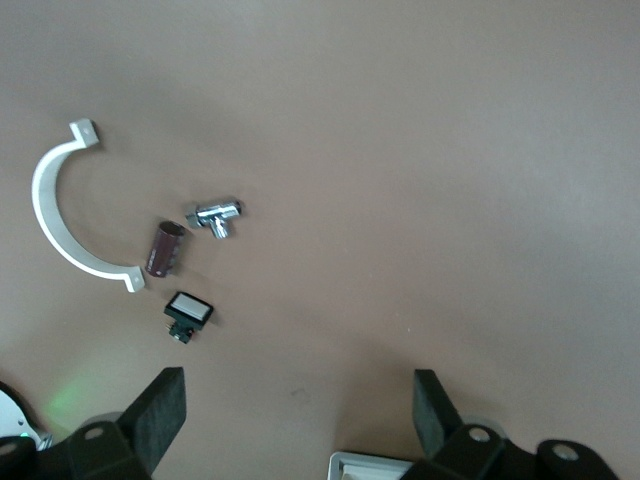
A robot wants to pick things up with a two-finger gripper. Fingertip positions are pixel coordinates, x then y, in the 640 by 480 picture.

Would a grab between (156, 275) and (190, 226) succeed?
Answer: Yes

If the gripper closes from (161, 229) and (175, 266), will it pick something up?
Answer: No

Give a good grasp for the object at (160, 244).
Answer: [[150, 239], [187, 256]]

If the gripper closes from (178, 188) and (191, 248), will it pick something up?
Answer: No

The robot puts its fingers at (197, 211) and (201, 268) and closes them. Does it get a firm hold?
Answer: No

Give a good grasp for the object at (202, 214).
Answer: [[211, 194], [225, 242]]

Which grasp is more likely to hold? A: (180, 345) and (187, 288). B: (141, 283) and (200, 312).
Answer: A

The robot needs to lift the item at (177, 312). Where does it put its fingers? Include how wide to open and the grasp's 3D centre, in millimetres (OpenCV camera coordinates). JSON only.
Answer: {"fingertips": [[159, 291], [216, 332]], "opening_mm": 87, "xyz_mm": [-168, 84, 482]}

